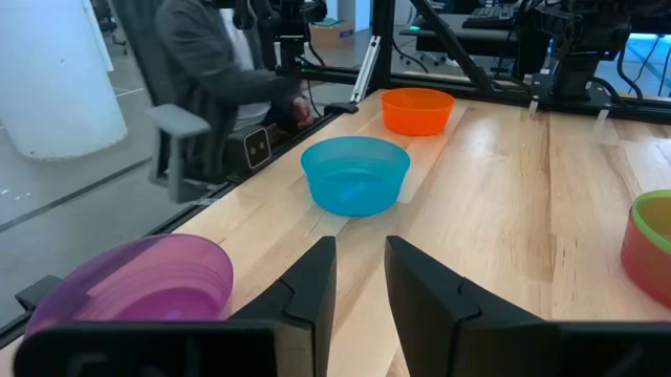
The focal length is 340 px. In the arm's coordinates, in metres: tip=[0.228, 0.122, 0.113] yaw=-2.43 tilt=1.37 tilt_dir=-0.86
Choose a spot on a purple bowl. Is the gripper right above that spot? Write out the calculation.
Purple bowl: at (159, 279)
Where the gripper would land: below the picture
Offset right in the picture ≈ -0.150 m
Offset up in the picture ≈ 0.107 m
Picture right, in the arm's axes = (cos(yaw), sin(yaw)) = (cos(-2.43), sin(-2.43)) = (-0.757, -0.653)
Picture up, in the arm's axes = (-sin(yaw), cos(yaw)) = (0.653, -0.757)
Move = offset right · picture right + offset up · picture up = -0.150 · (-0.757, -0.653) + 0.107 · (0.653, -0.757) = (0.183, 0.017) m
New position = tip + move = (0.228, 0.122) + (0.183, 0.017) = (0.411, 0.139) m
Distance to move = √(0.183² + 0.017²) = 0.184 m
Lined up (within 0.02 m)? 0.184 ≥ 0.02, so no
